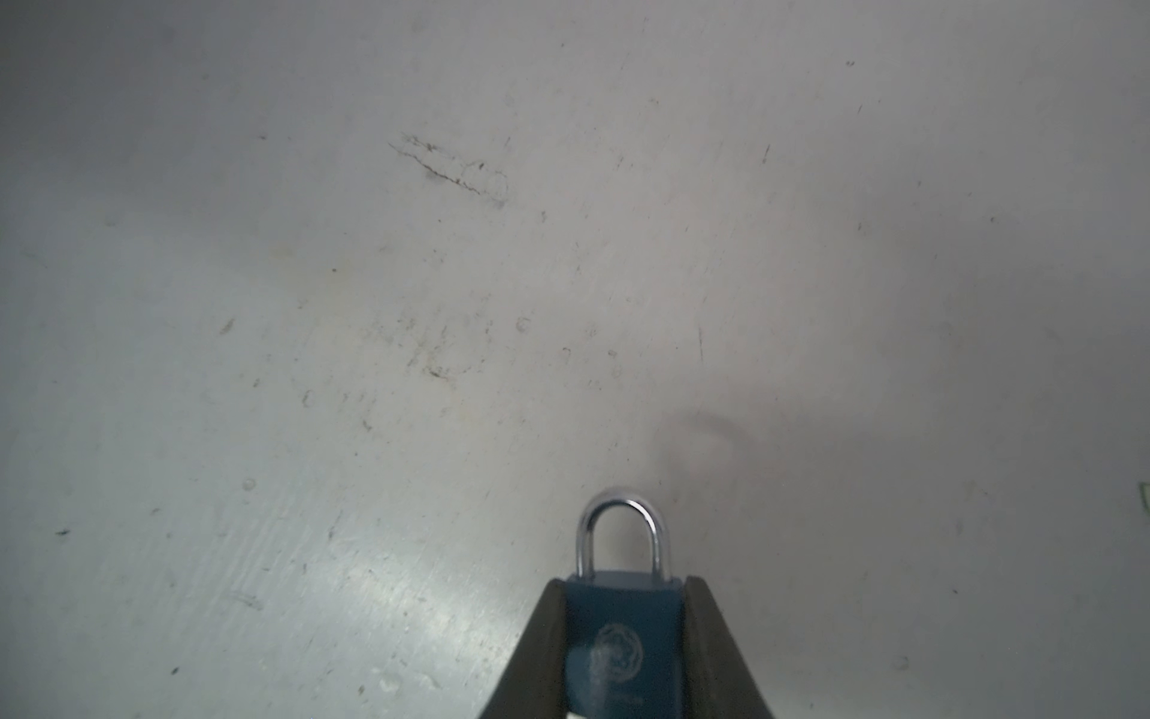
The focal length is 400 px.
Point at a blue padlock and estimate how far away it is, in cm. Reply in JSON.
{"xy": [625, 607], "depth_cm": 8.1}
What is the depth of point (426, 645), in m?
0.119
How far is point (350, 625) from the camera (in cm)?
12.0
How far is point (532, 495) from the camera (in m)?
0.121
